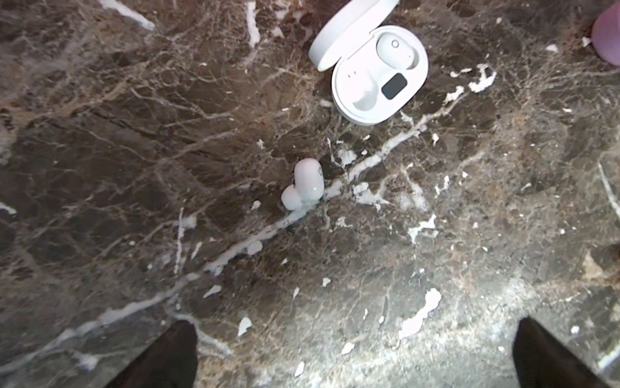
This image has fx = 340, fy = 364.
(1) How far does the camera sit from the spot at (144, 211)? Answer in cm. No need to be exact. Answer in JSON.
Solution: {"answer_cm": 19}
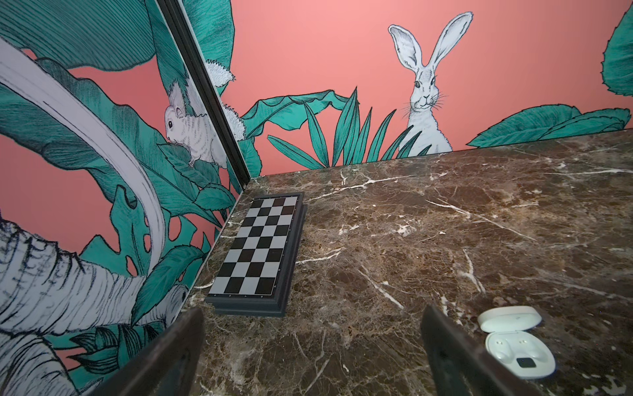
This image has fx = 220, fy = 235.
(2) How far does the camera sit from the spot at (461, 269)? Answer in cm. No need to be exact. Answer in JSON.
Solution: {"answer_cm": 34}
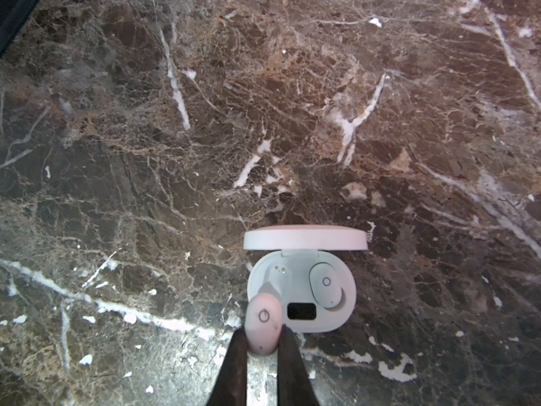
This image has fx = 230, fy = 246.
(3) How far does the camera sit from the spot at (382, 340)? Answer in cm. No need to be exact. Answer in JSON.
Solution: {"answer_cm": 14}
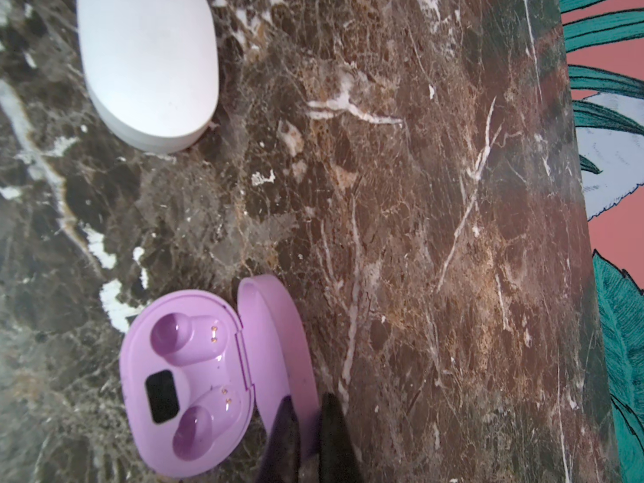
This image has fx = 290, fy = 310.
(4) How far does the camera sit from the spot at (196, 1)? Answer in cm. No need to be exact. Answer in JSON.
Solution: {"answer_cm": 10}
